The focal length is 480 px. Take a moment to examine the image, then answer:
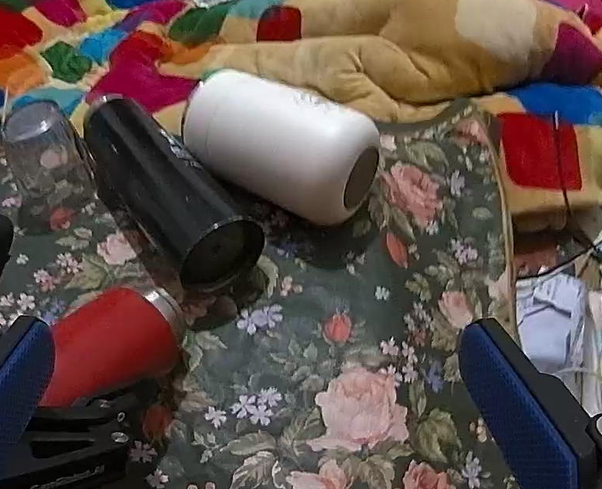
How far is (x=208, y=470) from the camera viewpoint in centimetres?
24.6

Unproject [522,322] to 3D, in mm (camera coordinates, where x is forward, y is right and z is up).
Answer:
(497, 248, -92)

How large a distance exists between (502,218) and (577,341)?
182 millimetres

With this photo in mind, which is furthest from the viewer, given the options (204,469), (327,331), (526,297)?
(526,297)

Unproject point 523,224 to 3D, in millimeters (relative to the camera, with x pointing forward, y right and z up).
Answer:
(560, 279, 19)

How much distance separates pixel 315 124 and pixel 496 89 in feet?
1.516

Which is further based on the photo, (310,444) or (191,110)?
(191,110)

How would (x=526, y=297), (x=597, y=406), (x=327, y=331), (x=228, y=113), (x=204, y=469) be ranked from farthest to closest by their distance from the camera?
1. (x=526, y=297)
2. (x=597, y=406)
3. (x=228, y=113)
4. (x=327, y=331)
5. (x=204, y=469)

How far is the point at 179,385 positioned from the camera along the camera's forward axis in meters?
0.280

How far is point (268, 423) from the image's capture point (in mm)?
266

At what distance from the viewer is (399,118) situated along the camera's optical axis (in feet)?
1.992

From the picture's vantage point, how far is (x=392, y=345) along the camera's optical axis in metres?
0.299

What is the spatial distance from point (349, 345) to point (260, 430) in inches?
3.01

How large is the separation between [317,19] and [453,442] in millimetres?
677

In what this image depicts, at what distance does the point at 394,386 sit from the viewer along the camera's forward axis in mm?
281

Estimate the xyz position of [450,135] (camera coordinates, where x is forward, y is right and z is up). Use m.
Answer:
(0.498, 0.165, 0.115)

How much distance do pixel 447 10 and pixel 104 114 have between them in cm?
50.2

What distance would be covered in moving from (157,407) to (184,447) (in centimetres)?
3.2

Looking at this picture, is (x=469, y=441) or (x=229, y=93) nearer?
(x=469, y=441)

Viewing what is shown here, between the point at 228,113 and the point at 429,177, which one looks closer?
the point at 228,113

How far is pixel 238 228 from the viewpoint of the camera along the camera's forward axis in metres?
0.302

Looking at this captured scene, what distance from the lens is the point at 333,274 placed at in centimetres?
33.4

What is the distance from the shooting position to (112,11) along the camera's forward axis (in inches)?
35.57
